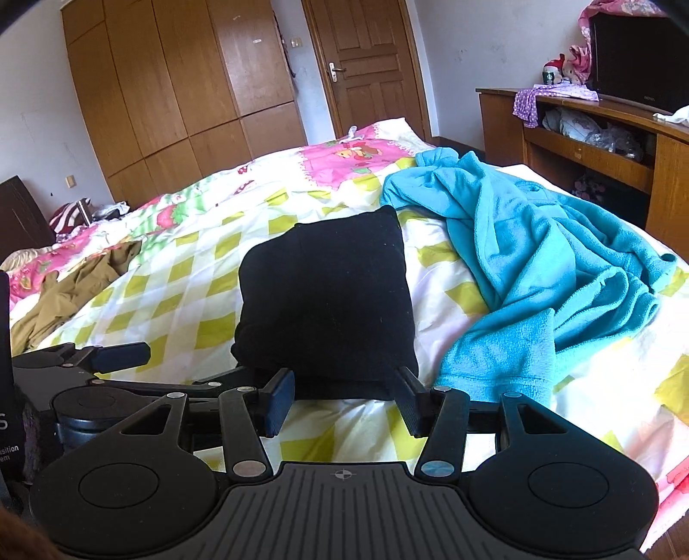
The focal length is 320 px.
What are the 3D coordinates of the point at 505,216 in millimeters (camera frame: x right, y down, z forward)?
(193, -98, 345)

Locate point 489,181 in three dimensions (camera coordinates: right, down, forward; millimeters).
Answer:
(179, -145, 353)

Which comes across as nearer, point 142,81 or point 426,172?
point 426,172

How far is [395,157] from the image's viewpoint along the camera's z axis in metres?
0.866

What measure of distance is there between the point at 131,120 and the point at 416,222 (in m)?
2.446

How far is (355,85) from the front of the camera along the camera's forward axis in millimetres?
2358

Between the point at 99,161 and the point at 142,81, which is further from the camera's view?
the point at 99,161

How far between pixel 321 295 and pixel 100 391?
211 mm

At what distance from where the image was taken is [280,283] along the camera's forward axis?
0.330 metres

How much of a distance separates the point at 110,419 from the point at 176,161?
98.05 inches

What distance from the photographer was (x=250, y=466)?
5.7cm

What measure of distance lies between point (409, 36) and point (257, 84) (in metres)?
1.491

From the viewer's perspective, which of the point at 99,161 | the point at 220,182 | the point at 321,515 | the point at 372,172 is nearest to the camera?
the point at 321,515

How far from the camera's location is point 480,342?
0.761ft

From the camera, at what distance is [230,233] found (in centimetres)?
58.3

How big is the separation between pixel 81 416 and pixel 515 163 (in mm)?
1436

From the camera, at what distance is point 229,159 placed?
210.2cm

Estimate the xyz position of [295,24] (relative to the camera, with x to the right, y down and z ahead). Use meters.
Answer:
(-0.420, -2.299, 1.954)

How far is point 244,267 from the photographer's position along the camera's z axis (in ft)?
1.200

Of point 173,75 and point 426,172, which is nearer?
point 426,172

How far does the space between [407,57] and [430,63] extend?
0.218 m

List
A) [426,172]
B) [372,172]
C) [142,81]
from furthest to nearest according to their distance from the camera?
1. [142,81]
2. [372,172]
3. [426,172]

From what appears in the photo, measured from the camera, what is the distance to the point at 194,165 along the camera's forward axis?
206.5cm
